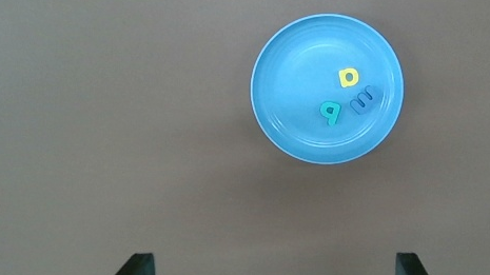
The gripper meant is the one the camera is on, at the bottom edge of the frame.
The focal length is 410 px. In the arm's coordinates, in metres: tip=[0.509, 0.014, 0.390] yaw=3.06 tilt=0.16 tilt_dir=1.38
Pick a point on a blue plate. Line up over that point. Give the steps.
Blue plate: at (326, 84)
Spot straight below the gripper: (299, 82)
Error right in the image ~ 0.035 m
Error up in the image ~ -0.004 m
Image right, in the arm's axes = (cos(yaw), sin(yaw)) = (cos(3.06), sin(3.06)) = (-0.997, 0.082)
Image up, in the arm's axes = (-sin(yaw), cos(yaw)) = (-0.082, -0.997)
Move = error right * image right + error up * image up = 0.035 * (-0.997, 0.082) + (-0.004) * (-0.082, -0.997) = (-0.035, 0.007) m
Goal = tip + move = (0.509, 0.014) + (-0.035, 0.007) = (0.474, 0.021) m
Length of the move = sqrt((-0.035)**2 + 0.007**2) = 0.036 m
Lined up before the move (within 0.02 m)? 0.036 >= 0.02, so no
